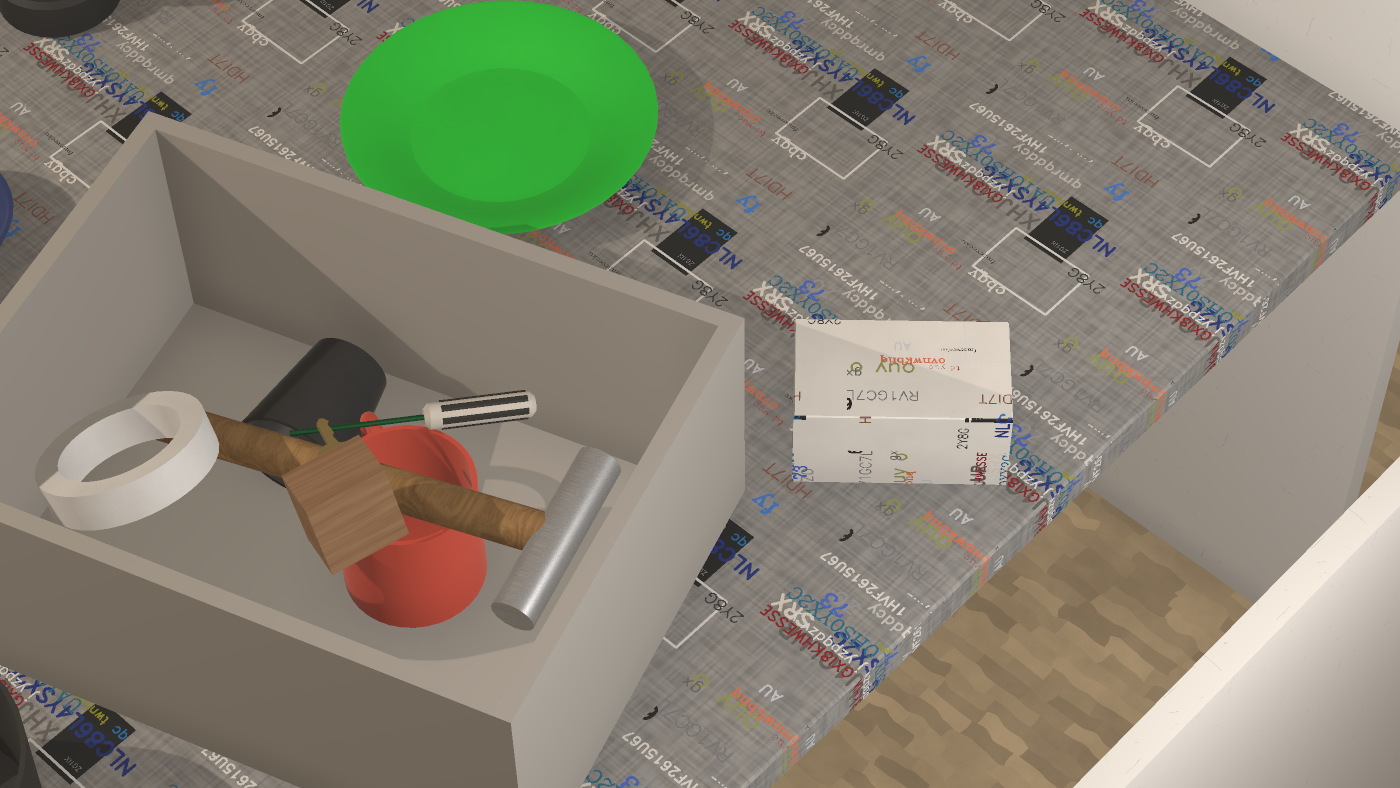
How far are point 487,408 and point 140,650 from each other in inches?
9.85

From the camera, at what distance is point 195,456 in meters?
1.777

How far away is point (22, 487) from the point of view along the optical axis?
1.887 metres

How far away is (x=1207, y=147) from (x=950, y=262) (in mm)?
205

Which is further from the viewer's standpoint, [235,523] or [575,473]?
[235,523]

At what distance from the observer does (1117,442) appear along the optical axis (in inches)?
77.22

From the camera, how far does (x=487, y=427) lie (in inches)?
77.17

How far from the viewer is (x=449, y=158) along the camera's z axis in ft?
6.885

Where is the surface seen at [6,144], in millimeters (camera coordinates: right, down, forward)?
(-472, -170, 2117)

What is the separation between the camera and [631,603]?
1.774 meters

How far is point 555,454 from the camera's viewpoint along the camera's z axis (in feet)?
6.386

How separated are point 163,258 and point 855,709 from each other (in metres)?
0.816

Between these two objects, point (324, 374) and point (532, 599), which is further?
point (324, 374)

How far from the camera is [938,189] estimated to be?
81.95 inches

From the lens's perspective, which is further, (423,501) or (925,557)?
(925,557)

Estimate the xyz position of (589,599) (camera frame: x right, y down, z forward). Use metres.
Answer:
(-0.060, 0.112, 1.692)

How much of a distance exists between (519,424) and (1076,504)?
828mm
